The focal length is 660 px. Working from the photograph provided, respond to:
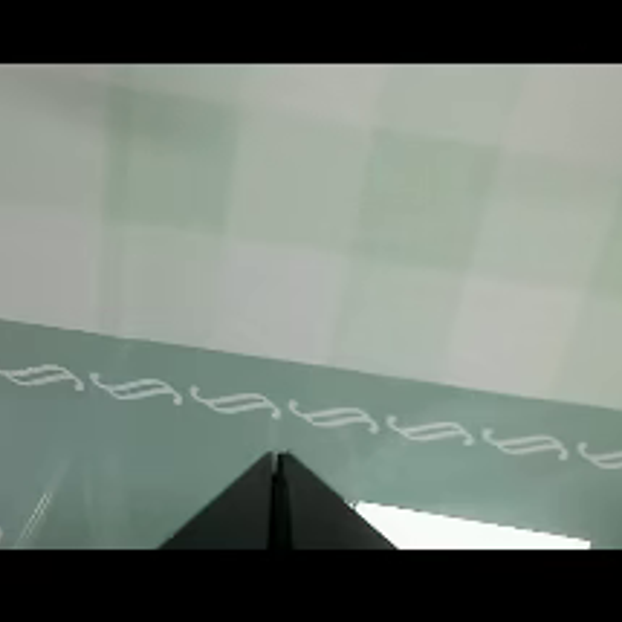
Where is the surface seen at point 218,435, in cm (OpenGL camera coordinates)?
(-3.7, -5.0, -26.1)

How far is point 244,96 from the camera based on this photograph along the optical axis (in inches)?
8.72

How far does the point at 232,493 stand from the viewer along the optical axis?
0.519 feet

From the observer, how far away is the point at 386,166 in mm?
232

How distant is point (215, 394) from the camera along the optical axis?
0.26 m

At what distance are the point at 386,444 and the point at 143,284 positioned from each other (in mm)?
114

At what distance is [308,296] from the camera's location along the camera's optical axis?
0.806ft

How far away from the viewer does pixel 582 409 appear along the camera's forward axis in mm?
266

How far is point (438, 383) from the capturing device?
0.26 m

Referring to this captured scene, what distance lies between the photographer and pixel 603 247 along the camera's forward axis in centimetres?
24.4

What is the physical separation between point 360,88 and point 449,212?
2.08 inches

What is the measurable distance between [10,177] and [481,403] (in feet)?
0.63

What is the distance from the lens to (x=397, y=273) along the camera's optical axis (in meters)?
0.24

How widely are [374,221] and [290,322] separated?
0.158 ft

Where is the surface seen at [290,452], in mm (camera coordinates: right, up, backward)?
(-8, -58, -268)

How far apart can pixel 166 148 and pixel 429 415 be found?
0.462ft

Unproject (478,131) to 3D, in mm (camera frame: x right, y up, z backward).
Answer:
(56, 60, -229)

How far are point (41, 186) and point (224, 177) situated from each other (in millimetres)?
64
